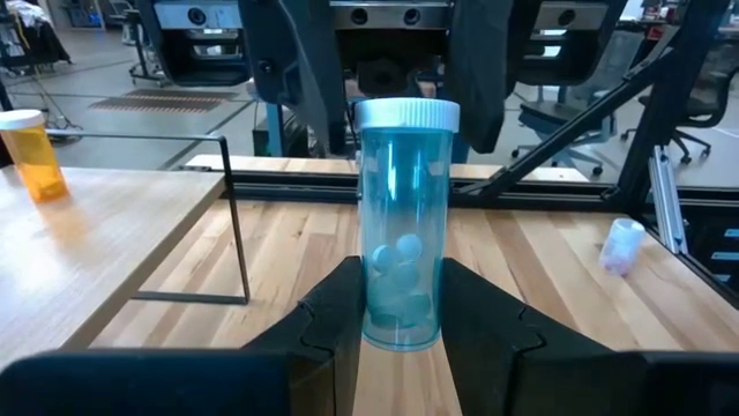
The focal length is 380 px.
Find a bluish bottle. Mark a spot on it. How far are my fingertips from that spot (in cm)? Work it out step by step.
Where the fingertips would meet: at (406, 276), depth ~ 11.0 cm
Bluish bottle: at (409, 126), depth ~ 9.0 cm
Forward = object depth - fingertip depth = 9.0 - 11.0 = -2.0 cm
Right of the fingertips ~ -0.1 cm
Down from the fingertips ~ -3.9 cm
Distance = sqrt(forward**2 + right**2 + down**2) = sqrt((-2.0)**2 + (-0.1)**2 + (-3.9)**2) = 4.4 cm
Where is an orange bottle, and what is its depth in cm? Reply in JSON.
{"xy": [21, 121], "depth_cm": 25.2}
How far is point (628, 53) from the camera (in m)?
2.513
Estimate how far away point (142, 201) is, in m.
0.280
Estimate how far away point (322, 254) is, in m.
0.473
